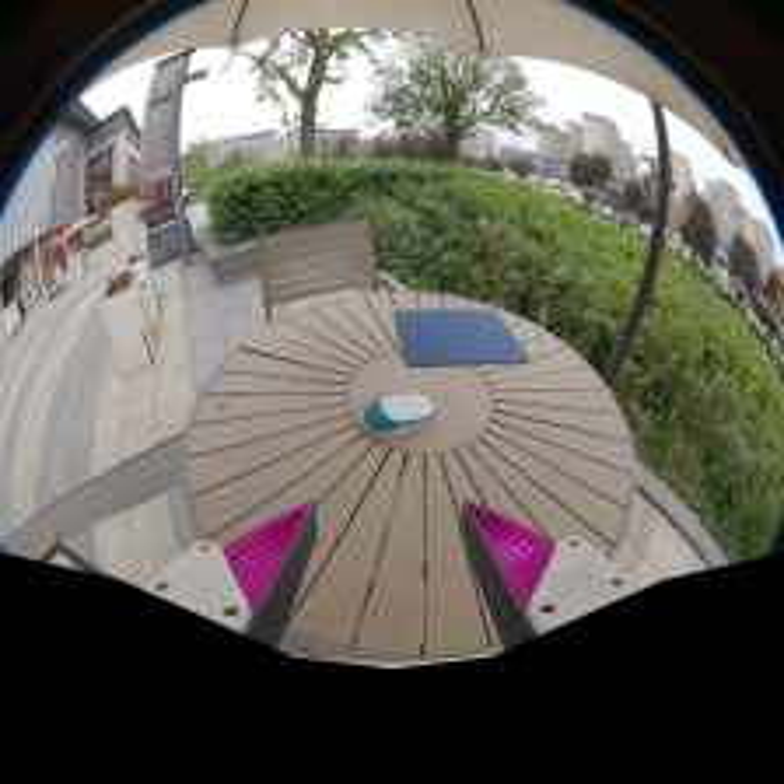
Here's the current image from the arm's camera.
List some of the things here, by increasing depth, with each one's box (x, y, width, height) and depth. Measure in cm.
white and teal mouse: [364, 392, 70, 42], 42.4 cm
blue mouse pad: [396, 312, 132, 56], 61.4 cm
wooden chair: [256, 220, 126, 102], 106.5 cm
white planter: [126, 256, 32, 70], 203.1 cm

